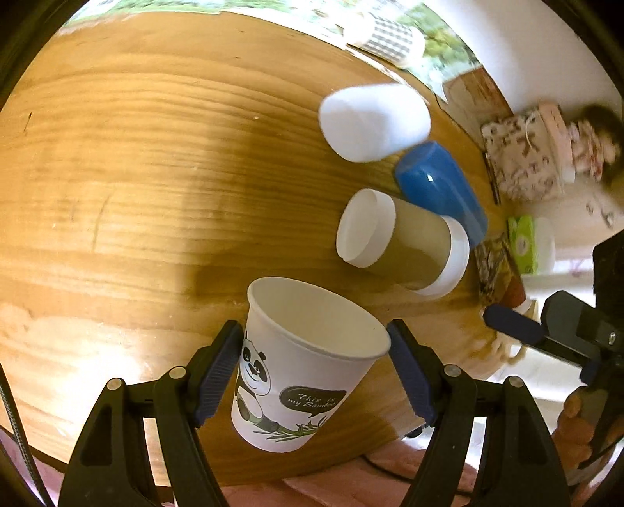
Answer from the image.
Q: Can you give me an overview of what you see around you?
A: I'm looking down at a wooden table, with a printed paper cup between my gripper's fingers. Several other items, including a plain white cup, a blue object and a brownish container with white ends, are on the table. Beyond the table's edge there is a figure with dark hair, and a hand is visible near the right side.
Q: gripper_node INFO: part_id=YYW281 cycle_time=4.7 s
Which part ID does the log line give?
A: YYW281
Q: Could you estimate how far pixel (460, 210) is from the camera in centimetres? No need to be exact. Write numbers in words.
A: Eighteen centimetres
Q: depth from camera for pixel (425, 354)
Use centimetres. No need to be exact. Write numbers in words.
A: Eight centimetres
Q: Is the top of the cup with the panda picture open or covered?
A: Open
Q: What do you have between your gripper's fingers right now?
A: A white paper cup with a panda printed on it is between my gripper's fingers.
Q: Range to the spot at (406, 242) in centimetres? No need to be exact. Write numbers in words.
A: Fourteen centimetres
